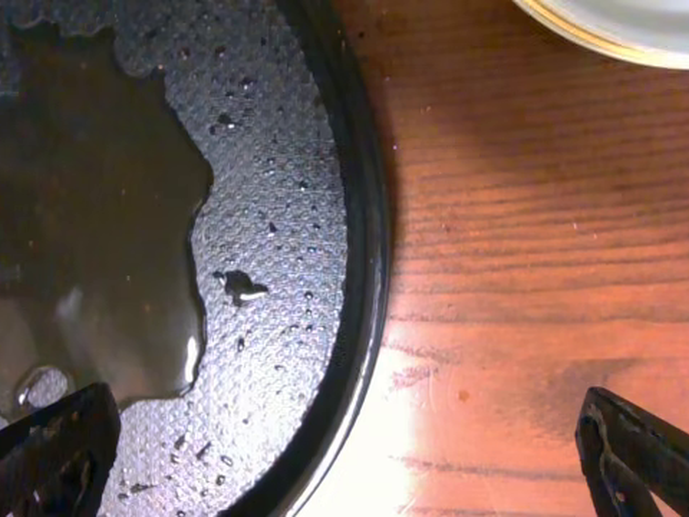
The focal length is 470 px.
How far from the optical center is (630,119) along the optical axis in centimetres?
16.7

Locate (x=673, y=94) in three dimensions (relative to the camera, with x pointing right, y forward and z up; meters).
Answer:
(0.117, 0.164, 0.058)

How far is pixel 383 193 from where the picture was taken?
0.17m

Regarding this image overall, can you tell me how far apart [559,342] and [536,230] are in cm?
4.5

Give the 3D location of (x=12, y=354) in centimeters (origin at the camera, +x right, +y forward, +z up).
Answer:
(-14.8, 20.4, -4.2)

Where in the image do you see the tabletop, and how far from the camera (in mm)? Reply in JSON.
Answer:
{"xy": [533, 244], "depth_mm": 176}

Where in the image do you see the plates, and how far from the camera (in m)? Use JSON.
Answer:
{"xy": [662, 30], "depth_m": 0.139}

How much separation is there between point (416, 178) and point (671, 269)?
10.0 cm

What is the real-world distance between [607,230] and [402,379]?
0.10 metres

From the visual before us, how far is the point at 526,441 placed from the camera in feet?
0.62

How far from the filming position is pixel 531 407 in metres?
0.19

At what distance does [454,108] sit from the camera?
171 millimetres

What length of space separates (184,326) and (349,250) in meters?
0.08

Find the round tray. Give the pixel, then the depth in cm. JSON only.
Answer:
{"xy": [282, 203], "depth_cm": 18.1}

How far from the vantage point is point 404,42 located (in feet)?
0.56

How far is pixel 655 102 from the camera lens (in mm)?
165

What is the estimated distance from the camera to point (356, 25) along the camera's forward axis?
171mm
